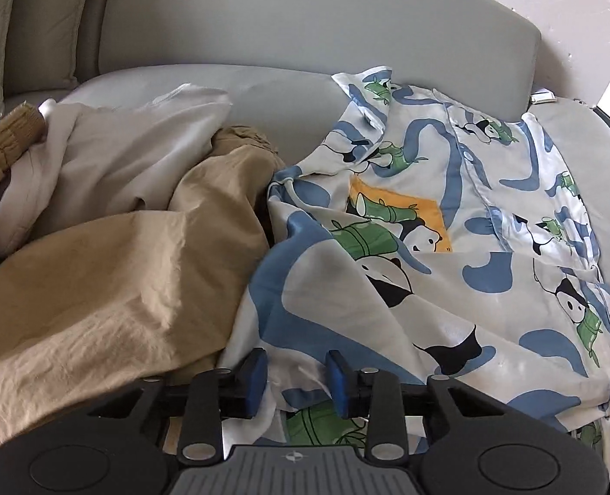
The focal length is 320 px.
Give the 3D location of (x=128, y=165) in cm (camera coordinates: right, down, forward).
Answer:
(-11.0, -5.4, 17.6)

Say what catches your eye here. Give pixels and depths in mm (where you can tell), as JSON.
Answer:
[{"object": "tan ribbed cuff", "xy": [10, 133]}, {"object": "tan garment", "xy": [110, 279], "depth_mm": 128}, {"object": "sofa backrest", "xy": [313, 24], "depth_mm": 443}, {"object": "white garment", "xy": [118, 149], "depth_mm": 179}, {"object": "grey sofa seat", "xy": [274, 93], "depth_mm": 383}]

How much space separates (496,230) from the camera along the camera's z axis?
0.262m

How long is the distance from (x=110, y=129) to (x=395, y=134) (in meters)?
0.305

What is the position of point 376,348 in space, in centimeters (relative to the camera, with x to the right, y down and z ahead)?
(3.1, 4.3, 13.1)

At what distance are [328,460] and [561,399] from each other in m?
0.186

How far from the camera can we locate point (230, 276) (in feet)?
0.445

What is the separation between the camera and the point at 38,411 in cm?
7.2

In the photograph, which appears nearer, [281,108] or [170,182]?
[170,182]

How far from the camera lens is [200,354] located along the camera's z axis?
0.107 metres

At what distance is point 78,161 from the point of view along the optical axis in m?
0.168

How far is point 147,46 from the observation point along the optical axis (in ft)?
1.481

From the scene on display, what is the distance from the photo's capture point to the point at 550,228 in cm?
30.4

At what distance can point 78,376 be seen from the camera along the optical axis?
3.33 inches

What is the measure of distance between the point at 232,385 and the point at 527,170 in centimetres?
49.2

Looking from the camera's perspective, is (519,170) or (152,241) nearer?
(152,241)

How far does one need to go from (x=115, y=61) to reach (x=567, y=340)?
0.760 metres
